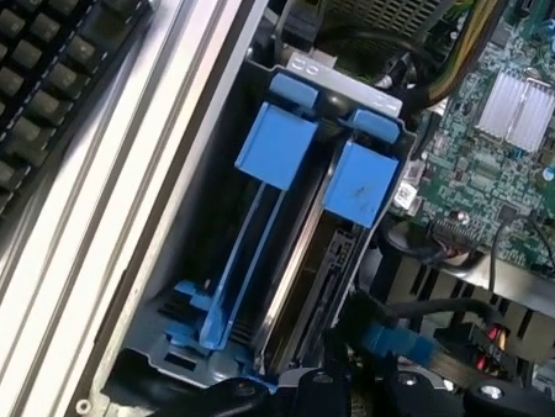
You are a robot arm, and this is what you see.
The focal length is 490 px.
The depth of point x=20, y=161 is 0.31 m.
The distance between the lens and the disk seen at x=312, y=301 is 0.18 m.
Of the two, the blue rails seen at x=258, y=202 and point x=42, y=11, the one nearest the camera is the blue rails seen at x=258, y=202.
Along the camera's viewing axis, point x=68, y=184 is 0.34 m out.
The range from the camera to point x=185, y=46 is 0.33 m.
The vector from the disk seen at x=312, y=301 to the blue rails seen at x=258, y=202 has a length of 0.05 m.
The distance between the lens and point x=444, y=36 is 0.31 m.
In the depth comparison of point x=127, y=394 and point x=468, y=275, the closer one is point x=127, y=394.
